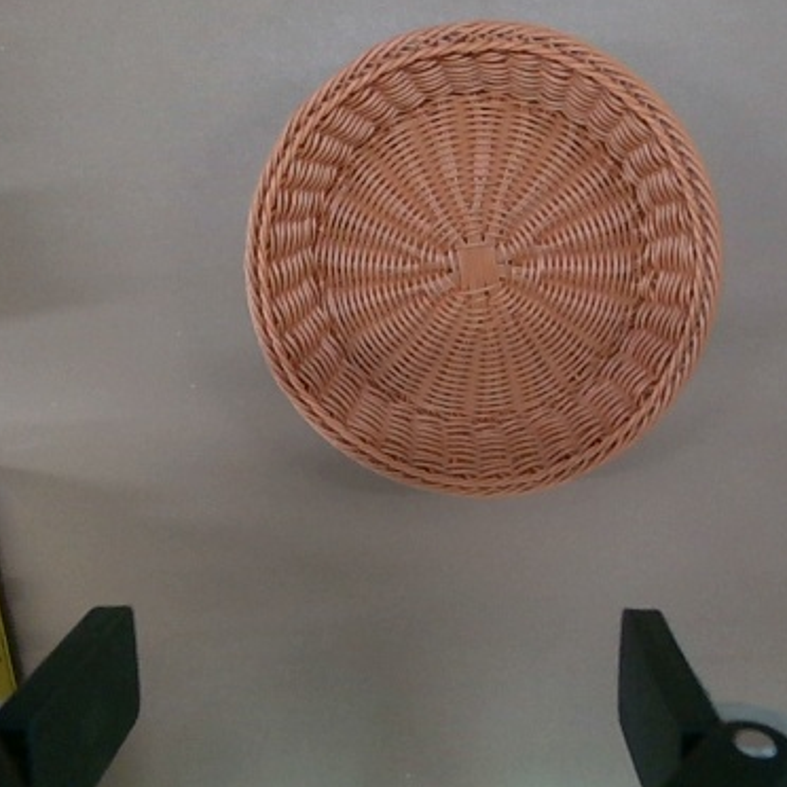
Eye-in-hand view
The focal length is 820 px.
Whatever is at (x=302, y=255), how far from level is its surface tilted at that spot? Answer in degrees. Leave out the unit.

51

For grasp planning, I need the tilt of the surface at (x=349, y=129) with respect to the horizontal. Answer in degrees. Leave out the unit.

57

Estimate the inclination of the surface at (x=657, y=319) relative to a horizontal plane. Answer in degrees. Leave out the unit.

55

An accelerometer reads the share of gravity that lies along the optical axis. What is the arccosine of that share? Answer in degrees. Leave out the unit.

16

